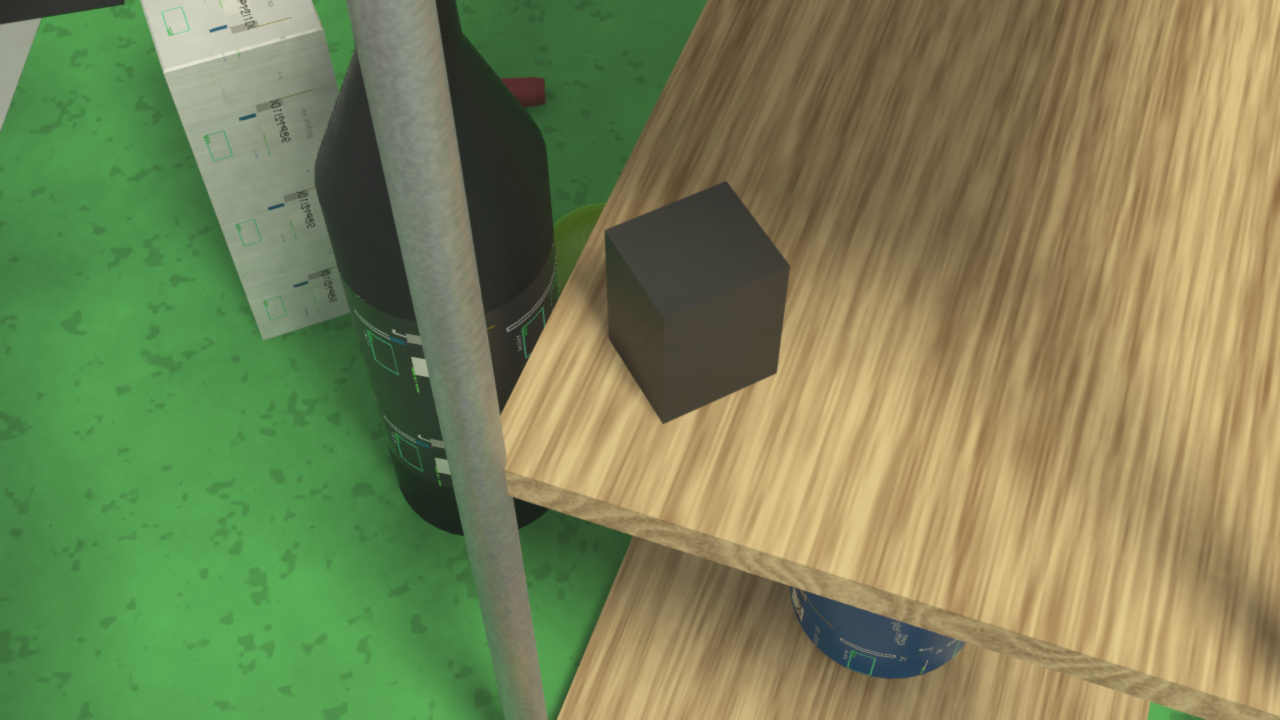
Please tell me the depth of the block located at 695,300 as seen from the camera. Report lengths in mm. Roughly is fine. -> 330 millimeters
What's the range from the camera to the spot at pixel 930,231 in mm? Roughly is fine. -> 398 millimeters
How much farther into the scene does the box located at 258,142 lie than the spot at pixel 1191,304 in mm? Roughly is fine. -> 189 millimeters
Between the spot at pixel 752,35 and the spot at pixel 1018,579, which is nearer the lens? -> the spot at pixel 1018,579
So how far away from us is the spot at pixel 760,591 in this picture in mm? Roughly is fine. -> 577 millimeters
From where this photo was taken, how far away is the spot at pixel 710,655 in mm? Roughly is fine. -> 562 millimeters
Quick check: how far is the box located at 258,142 from the block located at 695,300 in mm? Roughly is fine. -> 300 millimeters
What's the distance to the spot at pixel 1033,275 from the camera position in mm? Roughly is fine. -> 389 millimeters
